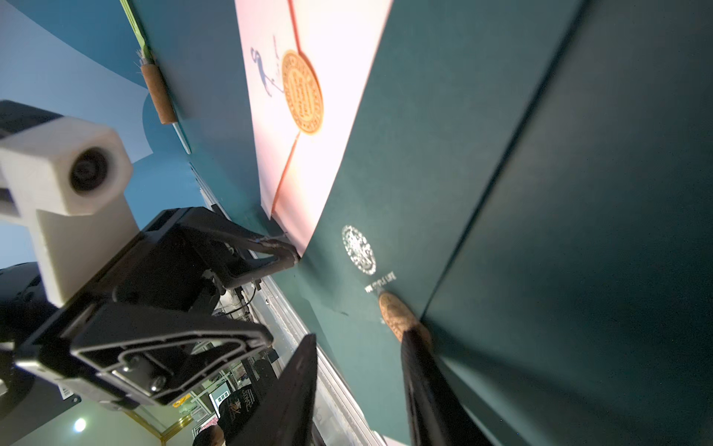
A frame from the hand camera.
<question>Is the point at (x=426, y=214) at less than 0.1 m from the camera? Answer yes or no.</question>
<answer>Yes</answer>
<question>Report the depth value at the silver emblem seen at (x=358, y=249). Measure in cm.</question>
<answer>9.9 cm</answer>
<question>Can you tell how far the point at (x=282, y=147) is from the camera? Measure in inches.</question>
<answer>4.9 in</answer>
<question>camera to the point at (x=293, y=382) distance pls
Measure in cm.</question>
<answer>7.6 cm</answer>
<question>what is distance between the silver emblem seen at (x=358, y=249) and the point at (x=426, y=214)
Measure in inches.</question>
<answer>1.6 in</answer>
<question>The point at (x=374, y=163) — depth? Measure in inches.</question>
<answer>2.9 in</answer>
